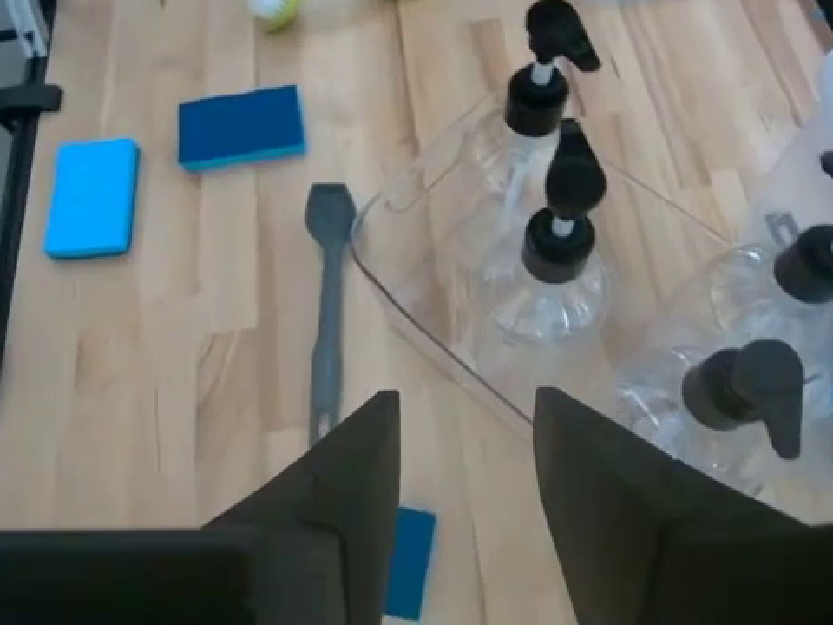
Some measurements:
If this image were displayed normally, would the sponge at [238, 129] show up on the right or left half?
left

Taking min over x of the image's centre point and the sponge, which would be picked, the centre or the object?
the object

